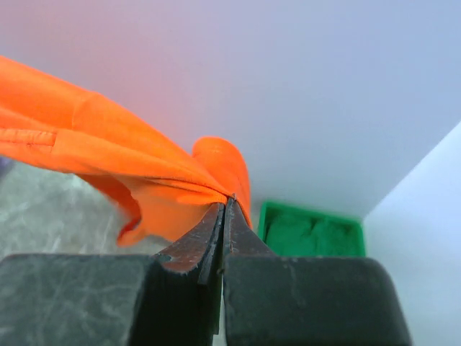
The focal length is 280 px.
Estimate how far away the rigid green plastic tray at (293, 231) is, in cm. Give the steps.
True span ≈ 24.2 cm
Edge pixels: (258, 224), (364, 246)
Span in the image = √((364 - 258)² + (246 - 224)²) = 108 px
Depth = focal length × true span / span in the image = 280 × 24.2 / 108 = 62.7 cm
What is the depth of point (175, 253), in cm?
8.0
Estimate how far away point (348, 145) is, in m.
0.505
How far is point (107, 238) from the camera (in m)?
0.632
